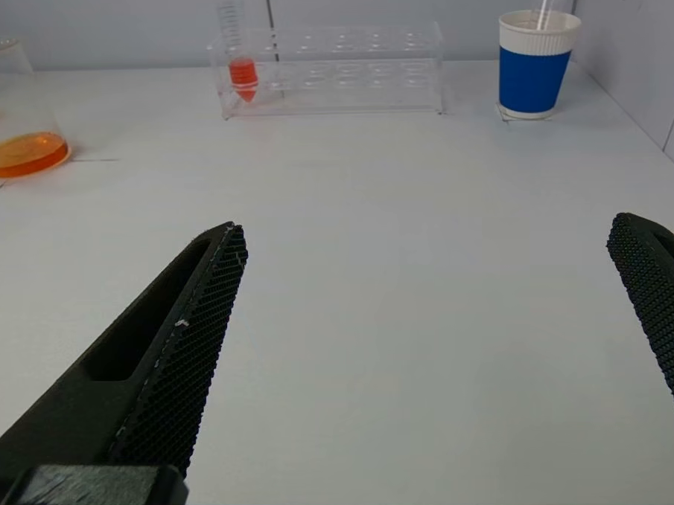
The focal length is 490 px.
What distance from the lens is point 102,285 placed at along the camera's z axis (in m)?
0.34

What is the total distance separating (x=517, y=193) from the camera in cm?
38.2

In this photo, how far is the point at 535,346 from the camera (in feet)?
0.86

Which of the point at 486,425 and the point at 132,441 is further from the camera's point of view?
the point at 486,425

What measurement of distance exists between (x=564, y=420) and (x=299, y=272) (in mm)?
184

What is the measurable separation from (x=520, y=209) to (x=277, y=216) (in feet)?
0.62

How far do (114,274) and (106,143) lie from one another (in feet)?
0.73

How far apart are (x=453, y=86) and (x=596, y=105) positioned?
0.532 feet

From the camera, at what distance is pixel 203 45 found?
677 millimetres

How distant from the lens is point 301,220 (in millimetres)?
378

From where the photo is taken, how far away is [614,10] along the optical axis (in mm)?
498

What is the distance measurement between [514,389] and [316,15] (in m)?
0.56

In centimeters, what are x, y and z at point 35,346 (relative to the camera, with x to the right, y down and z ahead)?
(-17.4, 5.5, 30.0)

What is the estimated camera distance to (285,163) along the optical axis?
448 mm

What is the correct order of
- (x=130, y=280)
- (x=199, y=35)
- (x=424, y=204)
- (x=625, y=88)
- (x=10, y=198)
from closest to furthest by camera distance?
(x=130, y=280)
(x=424, y=204)
(x=10, y=198)
(x=625, y=88)
(x=199, y=35)

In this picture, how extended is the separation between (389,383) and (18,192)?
377 millimetres

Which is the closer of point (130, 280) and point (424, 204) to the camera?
point (130, 280)

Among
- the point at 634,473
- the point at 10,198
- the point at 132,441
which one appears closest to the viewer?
the point at 132,441

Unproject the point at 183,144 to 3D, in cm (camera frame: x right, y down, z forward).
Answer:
(-15.0, -10.7, 49.7)

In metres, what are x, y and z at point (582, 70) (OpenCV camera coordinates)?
(0.312, -0.233, 0.586)

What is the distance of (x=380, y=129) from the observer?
49.3cm

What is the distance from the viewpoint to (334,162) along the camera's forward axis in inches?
17.48

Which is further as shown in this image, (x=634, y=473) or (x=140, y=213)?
(x=140, y=213)
